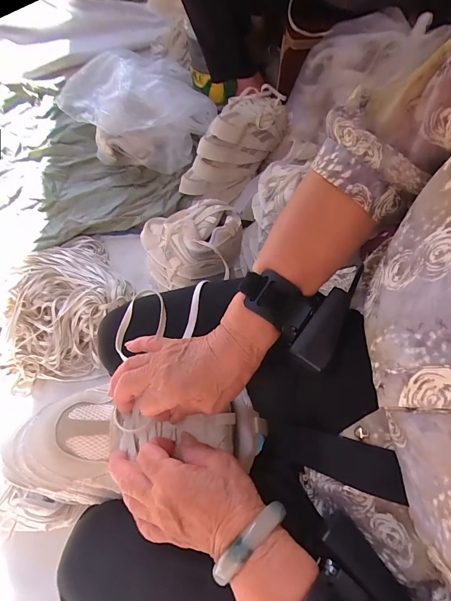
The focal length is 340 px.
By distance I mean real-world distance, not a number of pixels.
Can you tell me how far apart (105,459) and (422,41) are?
1010mm

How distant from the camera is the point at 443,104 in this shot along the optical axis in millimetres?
205

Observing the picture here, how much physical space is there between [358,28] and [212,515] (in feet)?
3.45

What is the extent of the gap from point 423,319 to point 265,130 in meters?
0.75

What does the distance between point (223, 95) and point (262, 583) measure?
124.8 cm

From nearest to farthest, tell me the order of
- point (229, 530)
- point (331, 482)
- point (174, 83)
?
point (229, 530), point (331, 482), point (174, 83)

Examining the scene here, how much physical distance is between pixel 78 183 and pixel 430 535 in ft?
3.79

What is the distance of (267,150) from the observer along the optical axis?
853mm

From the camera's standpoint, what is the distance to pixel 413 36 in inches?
29.80

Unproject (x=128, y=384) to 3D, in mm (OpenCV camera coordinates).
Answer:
(-85, 73, 299)

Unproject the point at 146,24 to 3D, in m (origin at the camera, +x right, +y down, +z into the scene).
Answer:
(-0.299, -1.048, 1.292)

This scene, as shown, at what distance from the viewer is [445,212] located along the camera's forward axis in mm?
198

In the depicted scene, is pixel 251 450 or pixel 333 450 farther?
pixel 251 450

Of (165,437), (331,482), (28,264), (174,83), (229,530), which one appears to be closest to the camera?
(229,530)

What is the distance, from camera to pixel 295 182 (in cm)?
54.1

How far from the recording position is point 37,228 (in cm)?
99.0

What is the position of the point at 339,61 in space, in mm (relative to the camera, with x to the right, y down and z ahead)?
(273, -571, 813)

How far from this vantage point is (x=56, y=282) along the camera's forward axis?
826 millimetres

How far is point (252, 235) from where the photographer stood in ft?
2.64

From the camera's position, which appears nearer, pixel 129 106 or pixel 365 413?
pixel 365 413

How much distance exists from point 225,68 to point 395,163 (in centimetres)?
102.7

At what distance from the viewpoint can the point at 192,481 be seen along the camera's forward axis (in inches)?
9.85

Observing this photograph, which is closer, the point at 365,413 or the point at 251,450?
the point at 365,413
